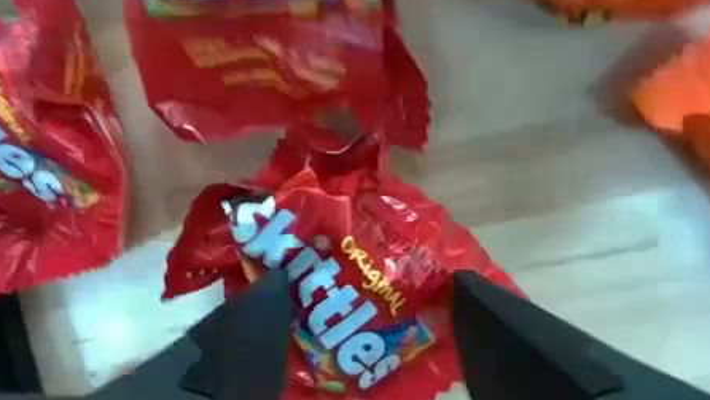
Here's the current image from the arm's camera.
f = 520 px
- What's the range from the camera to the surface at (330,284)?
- approximately 9.5 centimetres
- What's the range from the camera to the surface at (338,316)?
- approximately 9.6 centimetres
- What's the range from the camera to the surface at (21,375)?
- approximately 13.3 centimetres
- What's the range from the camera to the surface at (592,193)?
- approximately 11.6 centimetres
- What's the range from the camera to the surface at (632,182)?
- approximately 11.4 centimetres
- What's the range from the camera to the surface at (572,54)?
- approximately 11.3 centimetres
